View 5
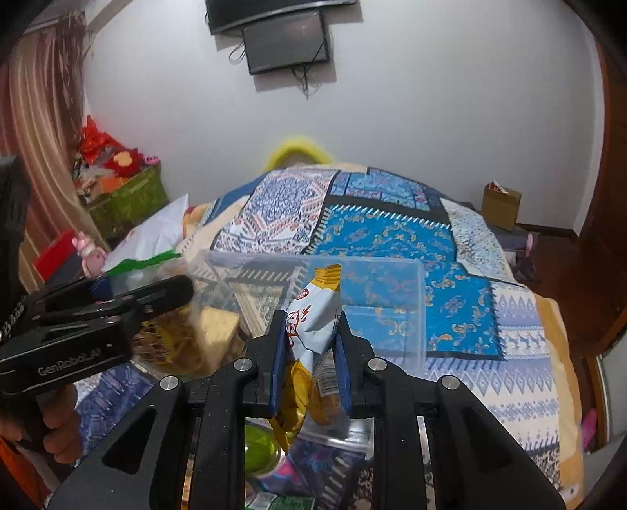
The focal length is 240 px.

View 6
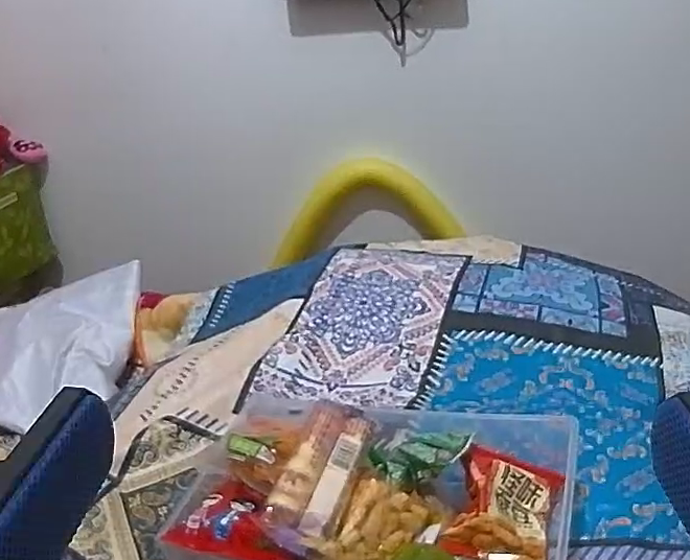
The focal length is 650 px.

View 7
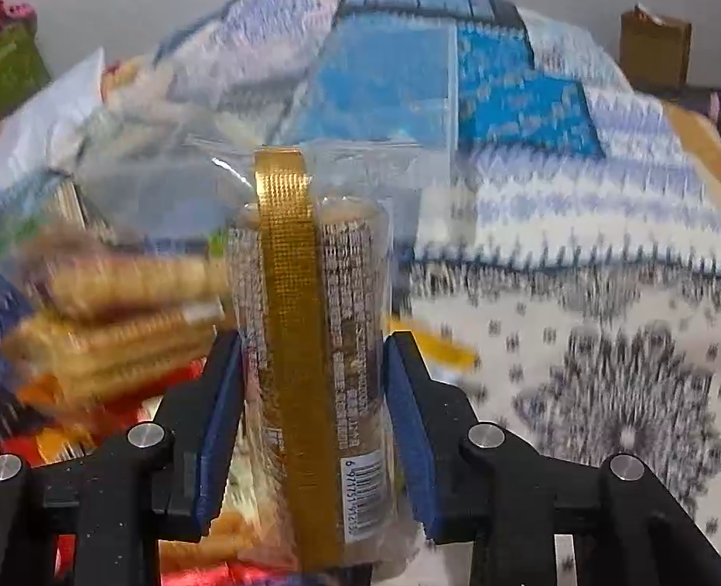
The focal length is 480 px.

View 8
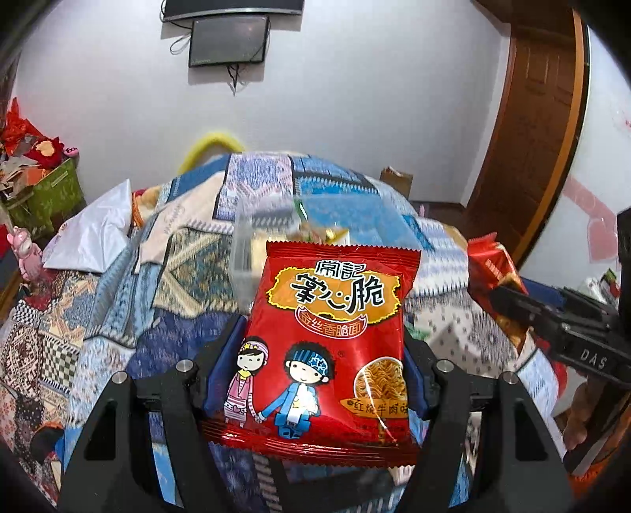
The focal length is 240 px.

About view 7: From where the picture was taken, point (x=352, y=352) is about 10.1 cm away.
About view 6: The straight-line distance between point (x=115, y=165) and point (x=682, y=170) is 146.2 cm.
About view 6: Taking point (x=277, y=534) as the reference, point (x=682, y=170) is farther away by 97.8 cm.
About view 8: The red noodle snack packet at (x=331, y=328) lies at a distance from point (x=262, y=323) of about 3.0 cm.
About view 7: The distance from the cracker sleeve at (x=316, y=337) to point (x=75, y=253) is 15.1 cm.
